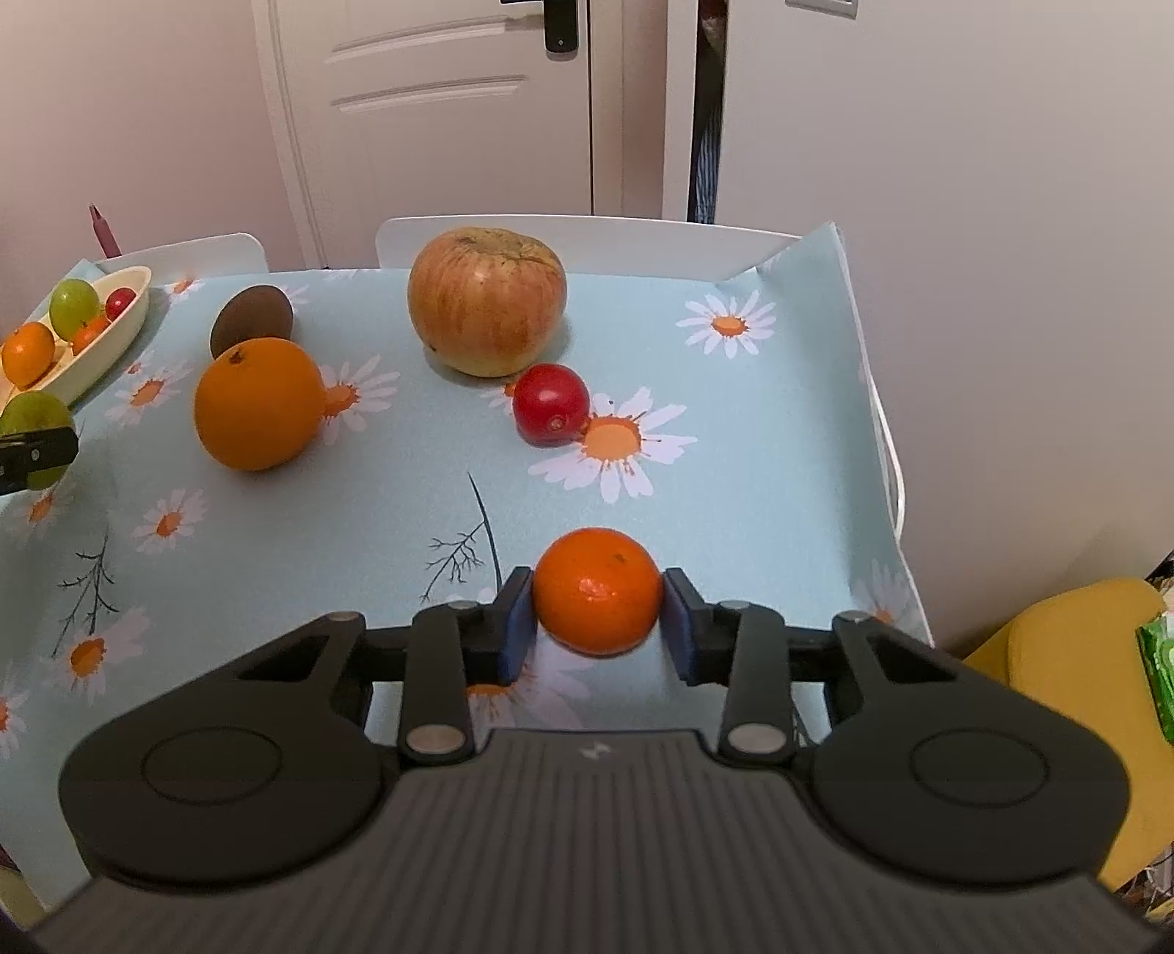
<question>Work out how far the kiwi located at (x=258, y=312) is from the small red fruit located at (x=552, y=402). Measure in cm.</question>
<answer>It comes to 17.8 cm.</answer>
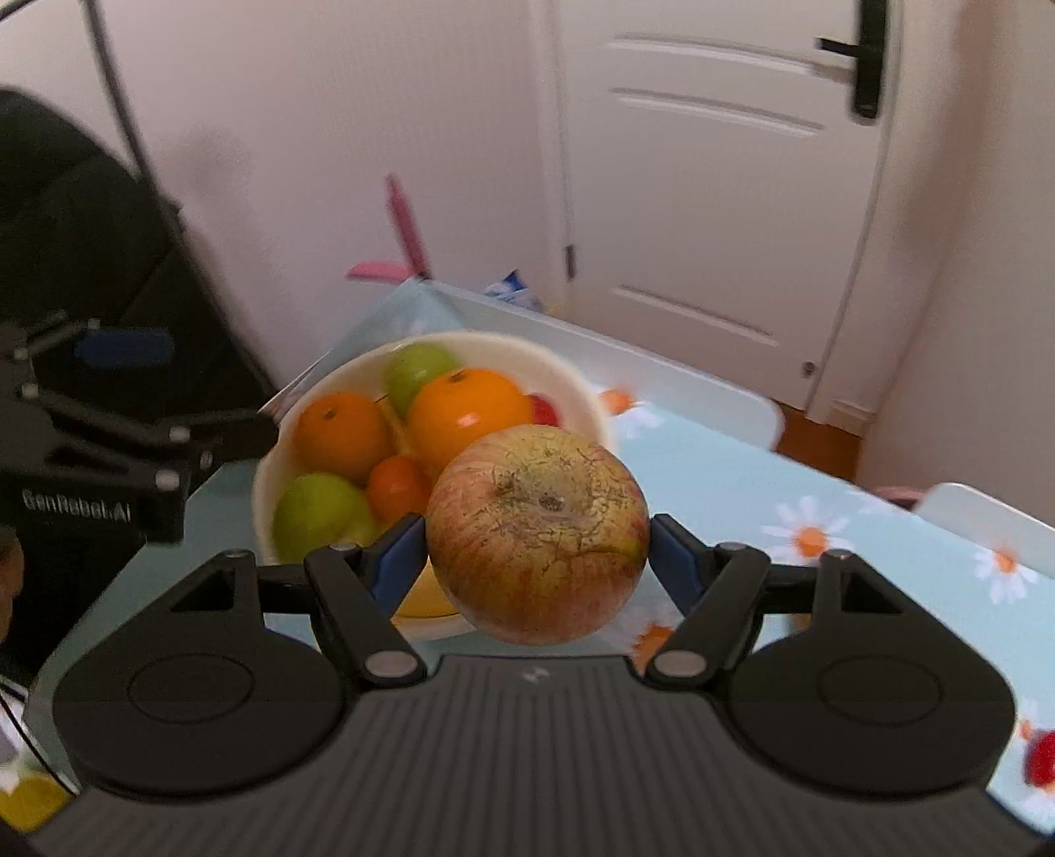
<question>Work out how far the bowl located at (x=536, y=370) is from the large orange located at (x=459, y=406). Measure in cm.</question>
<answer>It comes to 8.3 cm.</answer>
